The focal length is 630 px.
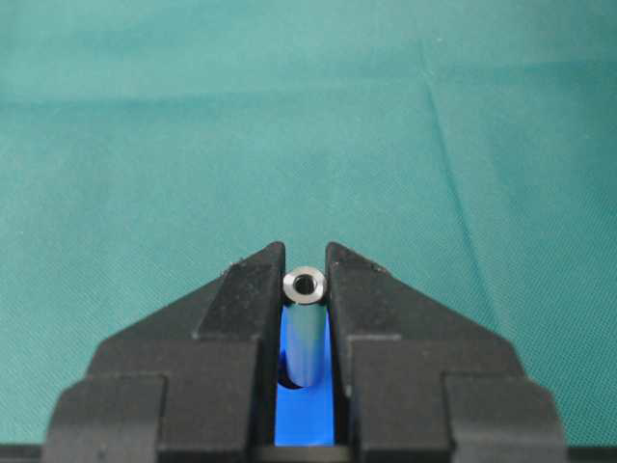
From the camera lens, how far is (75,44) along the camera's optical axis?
32.8 cm

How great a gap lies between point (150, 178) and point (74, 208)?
0.117ft

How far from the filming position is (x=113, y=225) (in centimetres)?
27.3

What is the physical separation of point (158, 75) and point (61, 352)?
14.8 centimetres

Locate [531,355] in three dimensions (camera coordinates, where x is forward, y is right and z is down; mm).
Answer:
(245, 89, 45)

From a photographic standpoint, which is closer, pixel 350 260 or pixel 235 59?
pixel 350 260

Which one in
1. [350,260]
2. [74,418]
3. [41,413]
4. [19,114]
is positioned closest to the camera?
[74,418]

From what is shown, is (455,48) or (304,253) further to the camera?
(455,48)

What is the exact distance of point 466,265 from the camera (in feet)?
0.87

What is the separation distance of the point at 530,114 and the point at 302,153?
115 mm

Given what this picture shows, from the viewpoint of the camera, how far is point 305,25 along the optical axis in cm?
33.7

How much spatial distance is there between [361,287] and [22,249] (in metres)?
0.20

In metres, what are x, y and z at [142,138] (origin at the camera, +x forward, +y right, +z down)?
(0.297, -0.077, -0.048)

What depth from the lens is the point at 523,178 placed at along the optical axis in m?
0.29

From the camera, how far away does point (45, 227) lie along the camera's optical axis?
0.895 ft

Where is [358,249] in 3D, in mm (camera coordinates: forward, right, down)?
(269, 23, 4)

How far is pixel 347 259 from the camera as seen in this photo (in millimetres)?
136

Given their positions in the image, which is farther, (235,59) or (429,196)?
(235,59)

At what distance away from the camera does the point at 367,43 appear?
0.33 m

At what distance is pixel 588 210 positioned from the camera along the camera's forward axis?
28.0cm

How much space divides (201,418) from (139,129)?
9.58 inches

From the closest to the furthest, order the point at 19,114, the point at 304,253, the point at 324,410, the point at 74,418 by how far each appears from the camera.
the point at 74,418
the point at 324,410
the point at 304,253
the point at 19,114

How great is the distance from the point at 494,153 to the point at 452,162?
21mm
